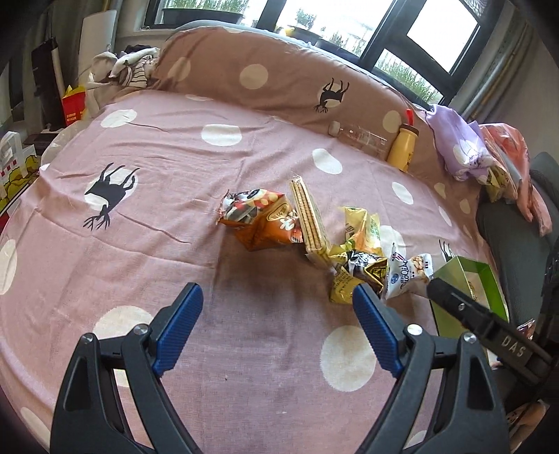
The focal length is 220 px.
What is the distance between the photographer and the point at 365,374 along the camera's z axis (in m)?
0.165

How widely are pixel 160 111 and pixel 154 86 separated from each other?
0.573 ft

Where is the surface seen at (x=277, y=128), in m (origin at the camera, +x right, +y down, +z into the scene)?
(-0.004, -0.198, 0.393)

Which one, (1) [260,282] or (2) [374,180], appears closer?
(1) [260,282]

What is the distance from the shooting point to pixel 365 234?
0.802 ft

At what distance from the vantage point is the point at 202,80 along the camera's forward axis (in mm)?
404

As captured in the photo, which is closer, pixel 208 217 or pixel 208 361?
pixel 208 361

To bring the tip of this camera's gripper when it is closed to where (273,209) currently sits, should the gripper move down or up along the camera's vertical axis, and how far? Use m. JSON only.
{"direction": "up", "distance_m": 0.053}

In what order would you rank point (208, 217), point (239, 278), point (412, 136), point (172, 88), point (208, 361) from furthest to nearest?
point (412, 136)
point (172, 88)
point (208, 217)
point (239, 278)
point (208, 361)

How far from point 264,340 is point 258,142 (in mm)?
294

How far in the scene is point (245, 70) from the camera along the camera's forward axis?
0.405 m

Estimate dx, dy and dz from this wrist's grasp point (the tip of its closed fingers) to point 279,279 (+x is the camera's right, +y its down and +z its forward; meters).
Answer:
(0.000, 0.015, 0.076)

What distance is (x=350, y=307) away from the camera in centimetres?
21.2

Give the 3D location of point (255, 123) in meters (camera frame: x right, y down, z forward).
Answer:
(-0.047, -0.203, 0.378)

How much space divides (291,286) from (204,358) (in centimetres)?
10.8

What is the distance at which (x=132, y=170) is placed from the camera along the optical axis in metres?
0.215

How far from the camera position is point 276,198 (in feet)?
0.661

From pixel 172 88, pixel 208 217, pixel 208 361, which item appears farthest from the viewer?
pixel 172 88

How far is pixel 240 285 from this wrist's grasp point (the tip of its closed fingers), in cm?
7.1

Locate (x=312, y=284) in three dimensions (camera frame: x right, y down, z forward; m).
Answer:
(0.034, 0.058, 0.216)

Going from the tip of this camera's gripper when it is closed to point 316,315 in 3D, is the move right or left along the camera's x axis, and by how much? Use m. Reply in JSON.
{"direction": "right", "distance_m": 0.036}

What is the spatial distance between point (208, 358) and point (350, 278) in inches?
5.65

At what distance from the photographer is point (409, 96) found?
1021mm

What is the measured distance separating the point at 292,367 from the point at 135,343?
139 millimetres

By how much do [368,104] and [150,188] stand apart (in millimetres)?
547

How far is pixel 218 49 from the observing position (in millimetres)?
361

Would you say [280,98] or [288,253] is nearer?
[288,253]
